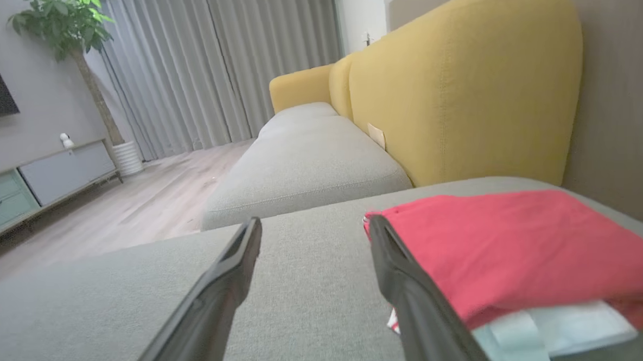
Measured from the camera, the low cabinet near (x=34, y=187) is 1841 mm away.
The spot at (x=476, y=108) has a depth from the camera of 541 mm.
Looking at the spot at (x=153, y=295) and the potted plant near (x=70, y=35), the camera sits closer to the spot at (x=153, y=295).
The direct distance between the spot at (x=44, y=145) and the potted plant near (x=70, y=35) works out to 1172 mm.
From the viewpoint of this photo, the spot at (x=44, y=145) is 2323 mm away.
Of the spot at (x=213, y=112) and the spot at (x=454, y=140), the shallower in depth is the spot at (x=454, y=140).
